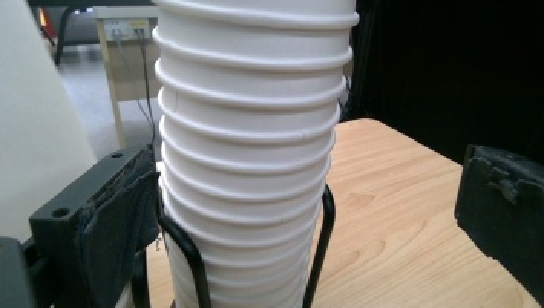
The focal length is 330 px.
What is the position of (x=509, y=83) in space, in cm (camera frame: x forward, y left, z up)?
(103.6, -74.9, 22.2)

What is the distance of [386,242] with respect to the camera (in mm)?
337

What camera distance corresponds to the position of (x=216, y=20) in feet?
0.36

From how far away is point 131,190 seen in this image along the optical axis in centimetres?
8.0

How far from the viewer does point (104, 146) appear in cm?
181.8

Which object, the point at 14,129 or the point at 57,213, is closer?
the point at 57,213

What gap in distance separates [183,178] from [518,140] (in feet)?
4.01

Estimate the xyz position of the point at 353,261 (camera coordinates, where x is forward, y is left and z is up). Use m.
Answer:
(0.314, -0.077, -0.102)

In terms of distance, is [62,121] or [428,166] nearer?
[62,121]

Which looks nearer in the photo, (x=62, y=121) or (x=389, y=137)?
(x=62, y=121)

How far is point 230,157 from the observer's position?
0.440 ft

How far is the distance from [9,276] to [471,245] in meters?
0.38

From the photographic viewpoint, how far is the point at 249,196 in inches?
5.54

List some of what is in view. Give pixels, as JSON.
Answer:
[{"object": "black wire holder", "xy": [317, 253]}]

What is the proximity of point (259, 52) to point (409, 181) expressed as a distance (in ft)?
1.24

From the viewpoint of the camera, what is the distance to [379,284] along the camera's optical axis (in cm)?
29.2

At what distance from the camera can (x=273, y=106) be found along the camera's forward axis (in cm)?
12.3

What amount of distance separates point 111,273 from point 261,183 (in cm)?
7.5
